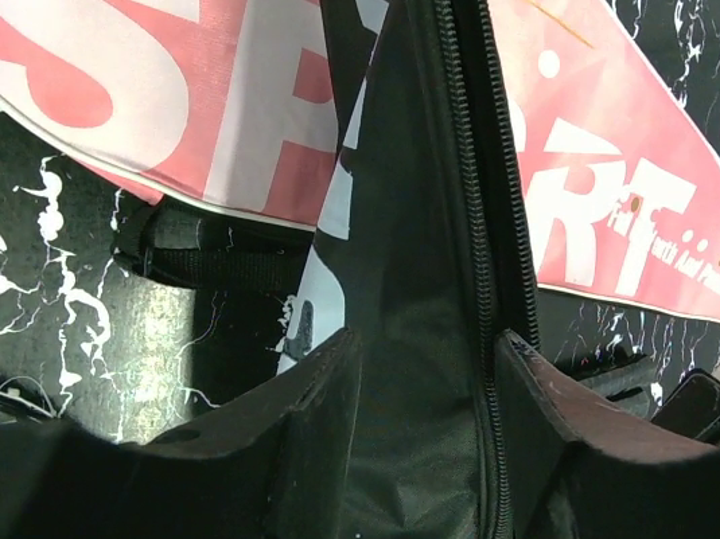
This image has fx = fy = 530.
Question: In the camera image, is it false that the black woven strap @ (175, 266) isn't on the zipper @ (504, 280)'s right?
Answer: no

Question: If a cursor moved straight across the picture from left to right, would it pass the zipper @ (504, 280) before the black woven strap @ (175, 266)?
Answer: no

